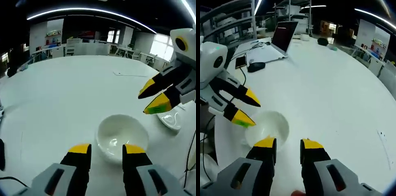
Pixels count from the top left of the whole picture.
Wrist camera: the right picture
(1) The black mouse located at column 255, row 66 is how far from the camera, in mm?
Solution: Close to 382 millimeters.
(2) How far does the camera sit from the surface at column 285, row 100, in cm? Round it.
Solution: I'd estimate 29 centimeters.
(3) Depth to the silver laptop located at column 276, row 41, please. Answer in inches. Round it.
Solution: Around 22 inches.
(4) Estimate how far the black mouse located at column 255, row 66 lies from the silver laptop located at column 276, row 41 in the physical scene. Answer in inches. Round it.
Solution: Around 14 inches.
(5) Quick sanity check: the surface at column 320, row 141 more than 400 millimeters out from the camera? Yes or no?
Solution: No.
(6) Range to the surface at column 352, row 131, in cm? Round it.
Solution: The depth is 23 centimeters.
